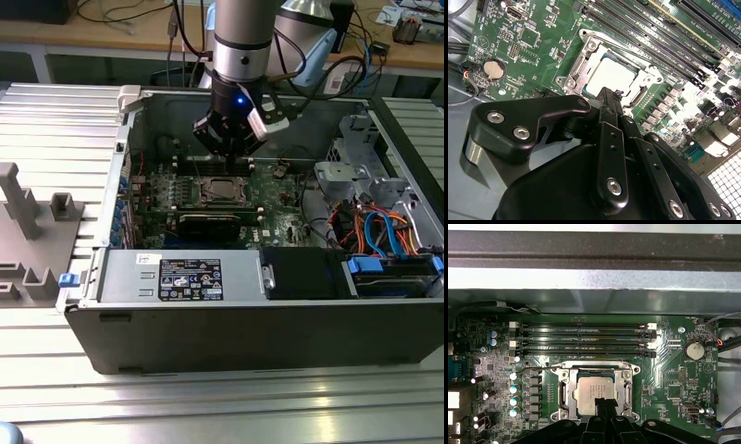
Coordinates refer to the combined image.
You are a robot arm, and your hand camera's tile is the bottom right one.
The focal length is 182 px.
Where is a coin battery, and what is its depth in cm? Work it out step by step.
Pixel: (695, 350)
Edges: (683, 350), (704, 350)
Span in the image = 704 - 683 = 21 px
Real span ≈ 2.3 cm
Distance = focal length · real span / span in the image = 182 · 2.3 / 21 = 19.9 cm
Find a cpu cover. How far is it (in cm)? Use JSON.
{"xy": [566, 389], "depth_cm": 20.2}
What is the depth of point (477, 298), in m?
0.145
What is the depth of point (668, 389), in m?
0.209
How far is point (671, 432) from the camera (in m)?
0.099
